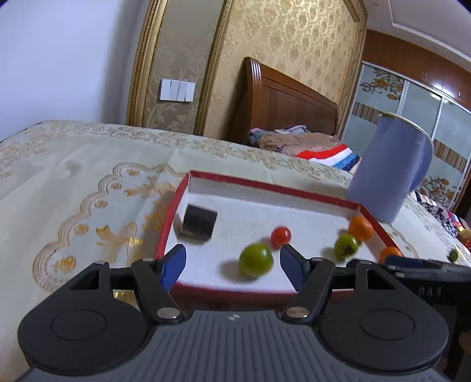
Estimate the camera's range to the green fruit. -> about 7.9 inches
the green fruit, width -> about 1.4 inches
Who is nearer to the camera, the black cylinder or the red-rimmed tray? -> the black cylinder
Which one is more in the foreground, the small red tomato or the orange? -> the small red tomato
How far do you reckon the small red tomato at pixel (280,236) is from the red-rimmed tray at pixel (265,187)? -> about 4.1 inches
